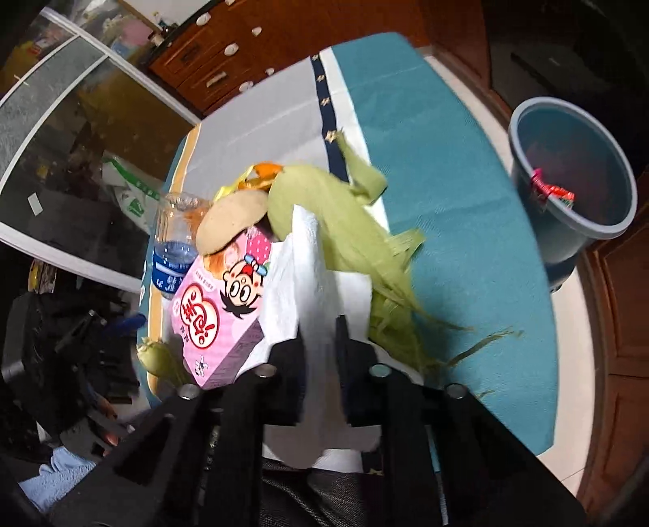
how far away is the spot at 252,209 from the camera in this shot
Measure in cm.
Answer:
22.5cm
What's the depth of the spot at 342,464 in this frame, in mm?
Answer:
166mm
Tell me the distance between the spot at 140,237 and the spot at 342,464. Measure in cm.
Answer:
178.4cm
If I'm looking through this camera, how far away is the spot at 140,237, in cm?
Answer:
138.2cm
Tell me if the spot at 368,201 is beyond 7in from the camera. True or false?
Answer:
true
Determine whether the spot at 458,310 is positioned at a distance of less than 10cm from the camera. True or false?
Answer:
false
